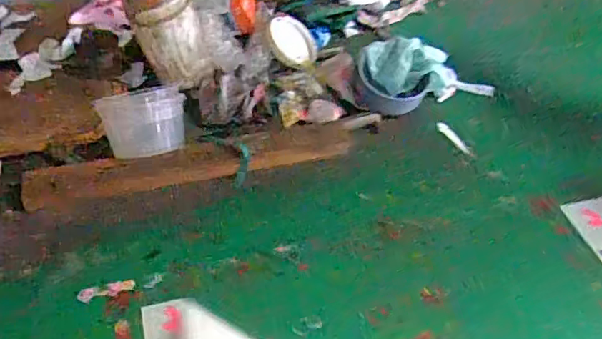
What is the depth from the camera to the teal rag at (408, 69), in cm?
83.7
